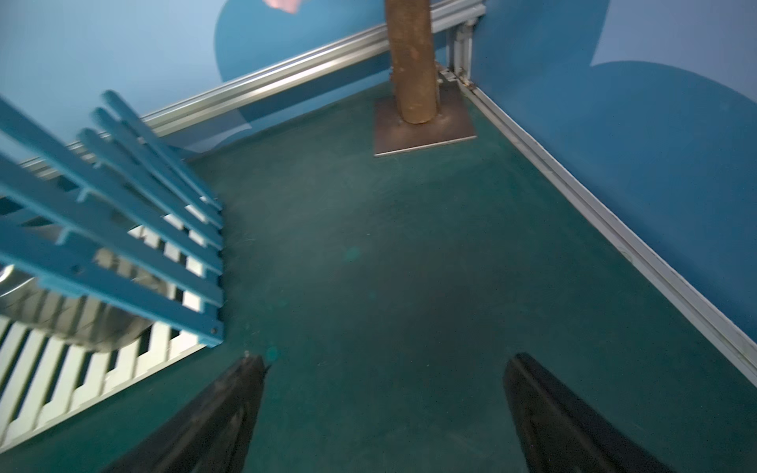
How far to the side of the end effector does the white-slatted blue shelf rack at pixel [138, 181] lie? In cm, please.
Left by 22.4 centimeters.

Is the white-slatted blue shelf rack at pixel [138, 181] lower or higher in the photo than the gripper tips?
Higher.

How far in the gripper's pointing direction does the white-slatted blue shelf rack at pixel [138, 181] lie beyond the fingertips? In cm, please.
17.0 centimeters.

